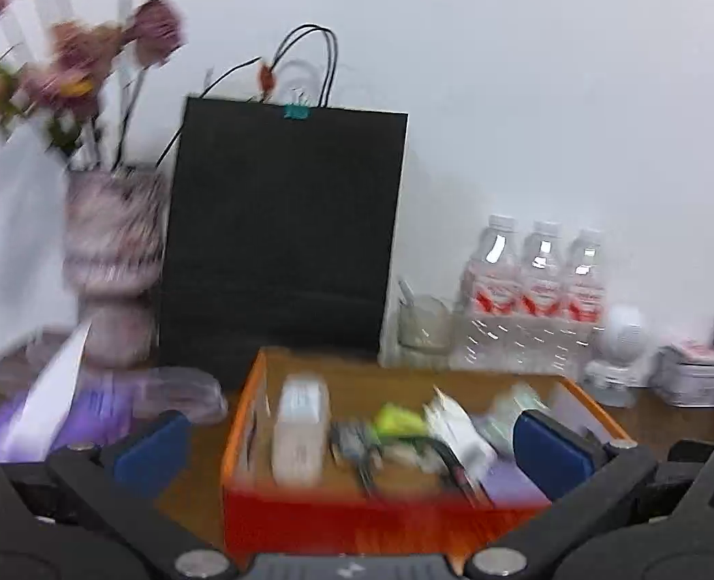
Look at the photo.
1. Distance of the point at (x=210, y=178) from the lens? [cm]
52.7
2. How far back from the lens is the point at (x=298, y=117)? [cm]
52.5
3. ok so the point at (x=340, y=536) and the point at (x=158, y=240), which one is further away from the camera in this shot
point at (x=158, y=240)
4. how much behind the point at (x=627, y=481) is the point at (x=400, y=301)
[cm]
58.1
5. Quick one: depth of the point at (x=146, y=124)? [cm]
61.8
